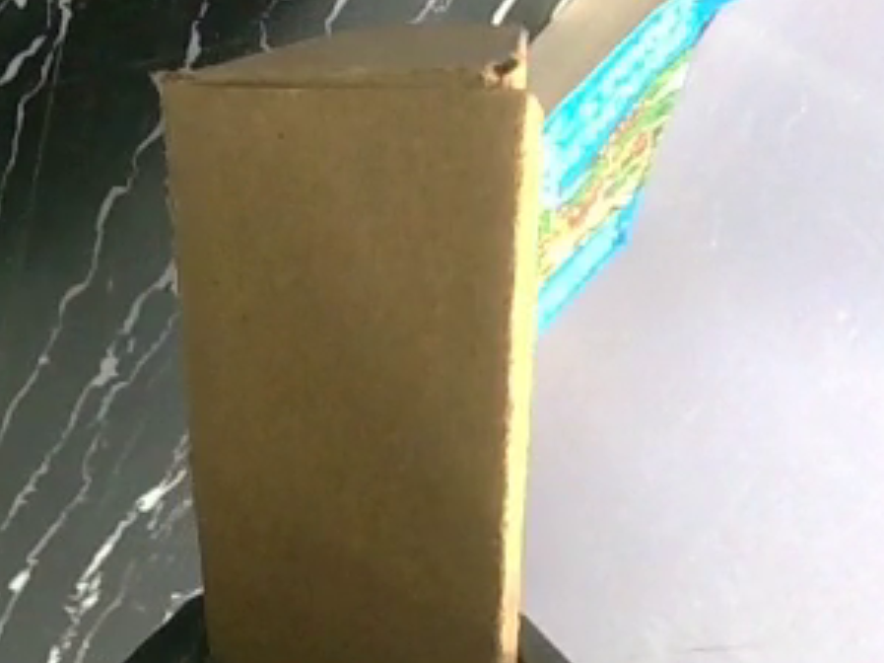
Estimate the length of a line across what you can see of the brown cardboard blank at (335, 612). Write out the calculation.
True size: about 3.1 cm
Endpoints: (207, 622), (519, 598)
Size in the image = sqrt((519 - 207)^2 + (622 - 598)^2) = 313 px
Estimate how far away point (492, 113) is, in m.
0.09
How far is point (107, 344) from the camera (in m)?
0.28
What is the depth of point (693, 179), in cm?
67.3
